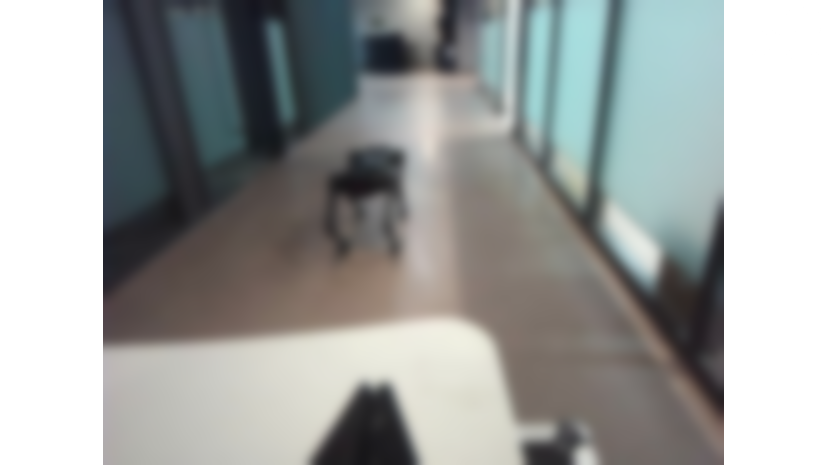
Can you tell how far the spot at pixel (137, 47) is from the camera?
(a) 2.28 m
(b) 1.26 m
a

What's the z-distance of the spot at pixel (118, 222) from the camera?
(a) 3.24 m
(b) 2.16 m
b

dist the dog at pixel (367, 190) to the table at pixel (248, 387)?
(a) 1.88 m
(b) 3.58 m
a

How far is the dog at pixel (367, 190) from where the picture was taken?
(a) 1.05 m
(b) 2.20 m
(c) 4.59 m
b

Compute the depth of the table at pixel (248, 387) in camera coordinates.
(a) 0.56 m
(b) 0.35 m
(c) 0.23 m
b

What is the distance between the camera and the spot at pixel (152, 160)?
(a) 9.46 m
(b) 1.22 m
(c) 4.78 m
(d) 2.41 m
d

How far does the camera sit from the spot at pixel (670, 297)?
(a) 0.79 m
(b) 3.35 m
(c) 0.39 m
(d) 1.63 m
d

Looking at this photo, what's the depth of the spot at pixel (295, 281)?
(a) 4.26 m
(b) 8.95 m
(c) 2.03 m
c

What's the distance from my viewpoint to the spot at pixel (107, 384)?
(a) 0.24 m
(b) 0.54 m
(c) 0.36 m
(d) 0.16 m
c

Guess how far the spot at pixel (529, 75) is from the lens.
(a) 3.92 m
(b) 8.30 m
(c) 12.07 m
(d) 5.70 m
a

